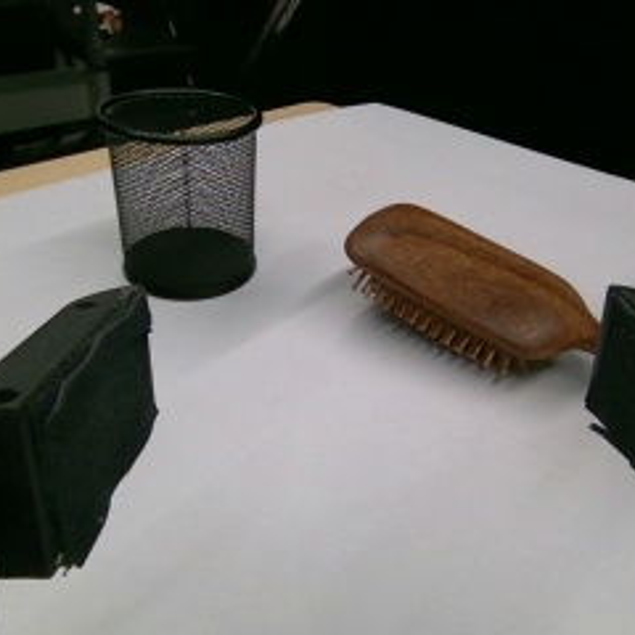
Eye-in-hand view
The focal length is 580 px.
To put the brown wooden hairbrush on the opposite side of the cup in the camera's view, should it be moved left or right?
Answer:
left
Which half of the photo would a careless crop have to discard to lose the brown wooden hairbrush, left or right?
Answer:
right
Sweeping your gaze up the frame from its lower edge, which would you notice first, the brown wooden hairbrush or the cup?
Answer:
the brown wooden hairbrush
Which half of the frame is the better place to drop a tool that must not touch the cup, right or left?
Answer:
right
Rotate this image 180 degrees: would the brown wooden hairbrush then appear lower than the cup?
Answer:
no
